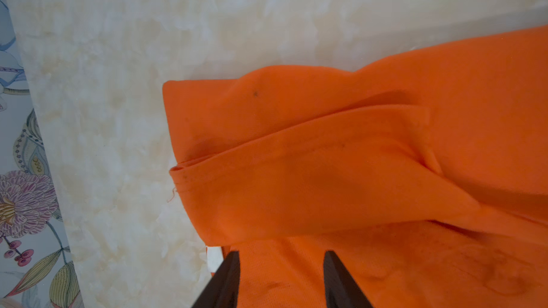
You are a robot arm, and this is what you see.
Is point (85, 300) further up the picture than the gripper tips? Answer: No.
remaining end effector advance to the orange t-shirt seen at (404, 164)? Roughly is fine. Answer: Approx. 2 centimetres.
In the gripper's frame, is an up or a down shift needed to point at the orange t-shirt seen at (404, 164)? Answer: Up.
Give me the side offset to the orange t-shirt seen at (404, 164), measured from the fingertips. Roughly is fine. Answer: 6 centimetres to the right.
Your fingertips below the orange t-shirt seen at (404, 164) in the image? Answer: Yes.
